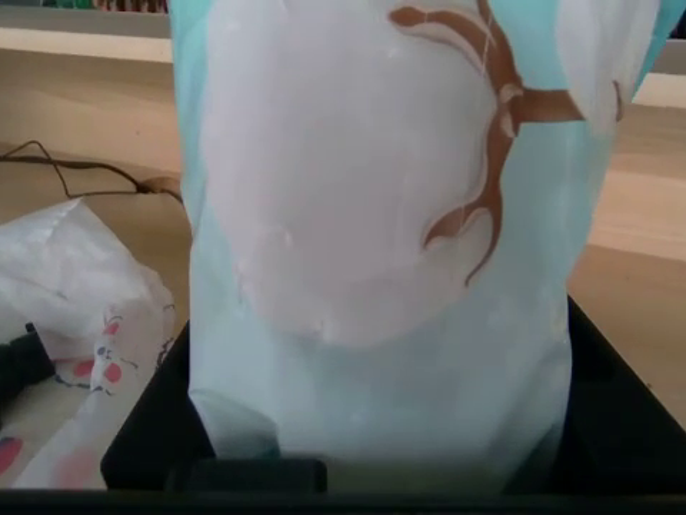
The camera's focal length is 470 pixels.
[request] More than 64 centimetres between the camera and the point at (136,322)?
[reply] no
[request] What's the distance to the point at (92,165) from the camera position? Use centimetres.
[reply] approximately 53.0 centimetres
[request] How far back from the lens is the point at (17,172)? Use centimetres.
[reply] approximately 51.4 centimetres
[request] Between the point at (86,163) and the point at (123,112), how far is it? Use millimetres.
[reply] approximately 89 millimetres
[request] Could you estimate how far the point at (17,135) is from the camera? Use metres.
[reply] approximately 0.577 metres
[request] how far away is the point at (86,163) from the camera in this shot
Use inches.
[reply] approximately 21.0 inches
